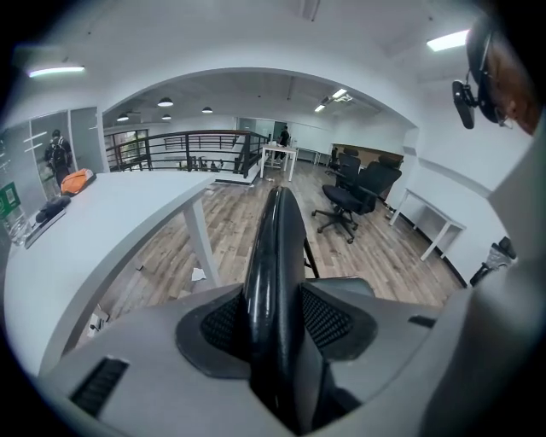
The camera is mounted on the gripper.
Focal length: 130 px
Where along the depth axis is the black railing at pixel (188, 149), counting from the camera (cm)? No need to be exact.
222 centimeters
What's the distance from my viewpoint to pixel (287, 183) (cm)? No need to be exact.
295 centimeters
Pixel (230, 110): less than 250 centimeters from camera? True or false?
False
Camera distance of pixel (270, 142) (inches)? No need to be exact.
131 inches
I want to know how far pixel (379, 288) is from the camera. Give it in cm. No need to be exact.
90 centimeters
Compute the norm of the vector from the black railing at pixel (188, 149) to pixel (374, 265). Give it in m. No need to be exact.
3.65 meters
